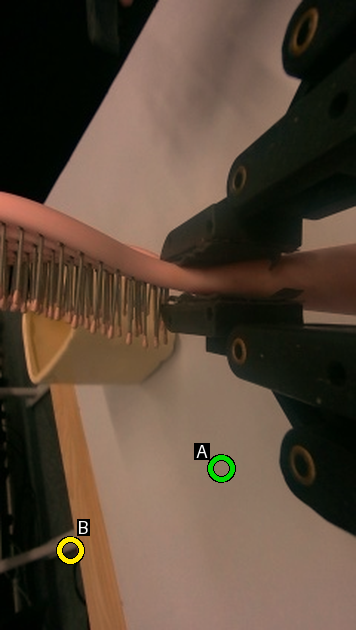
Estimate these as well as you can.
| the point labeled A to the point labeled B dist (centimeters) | 151.2 |
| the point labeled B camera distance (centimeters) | 137.1 |
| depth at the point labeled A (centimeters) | 25.3 |
